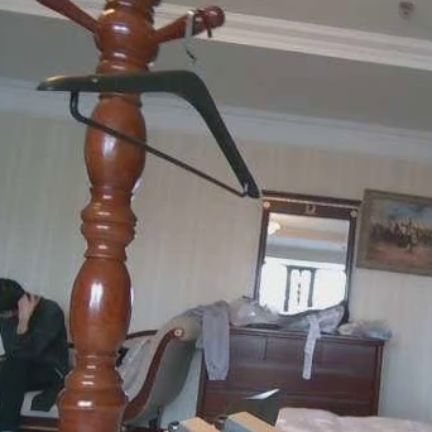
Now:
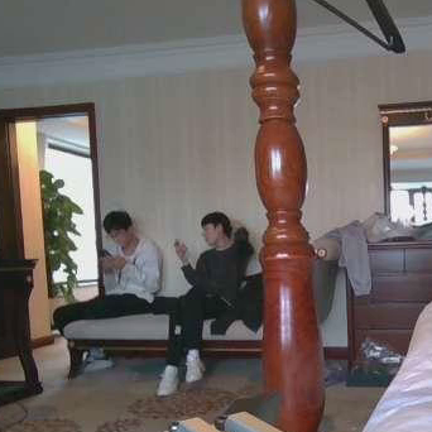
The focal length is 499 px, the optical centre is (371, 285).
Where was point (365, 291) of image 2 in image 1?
[220, 376]
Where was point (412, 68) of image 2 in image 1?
[298, 161]
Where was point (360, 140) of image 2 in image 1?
[239, 220]
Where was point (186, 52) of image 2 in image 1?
[65, 98]
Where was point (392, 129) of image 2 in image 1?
[272, 214]
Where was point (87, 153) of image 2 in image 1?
out of view
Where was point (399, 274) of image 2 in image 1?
[259, 362]
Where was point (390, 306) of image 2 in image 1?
[245, 394]
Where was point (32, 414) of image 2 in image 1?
out of view
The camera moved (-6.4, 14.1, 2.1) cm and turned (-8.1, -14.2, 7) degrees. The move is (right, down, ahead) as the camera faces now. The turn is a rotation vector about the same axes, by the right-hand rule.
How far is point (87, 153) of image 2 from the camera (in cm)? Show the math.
Match in image 1: out of view, so can't triangulate
Depth by eye ≈ 430.1 cm
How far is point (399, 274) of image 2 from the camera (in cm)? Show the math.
Match in image 1: (259, 362)
Lens distortion: small
Corrected for the turn = (259, 362) rotated by (8.1, 14.2, -7) degrees = (391, 295)
Parallax in y = 295 - 274 = 21 px
Pixels from centre = 295 - 285 = 10 px
Depth = (focal length · move down - pixels from centre · move ahead) / parallax = (499 · 14.1 - 10 · 2.1) / 21 = (7035.9 - 21) / 21 = 7014.9 / 21 = 334.0 cm
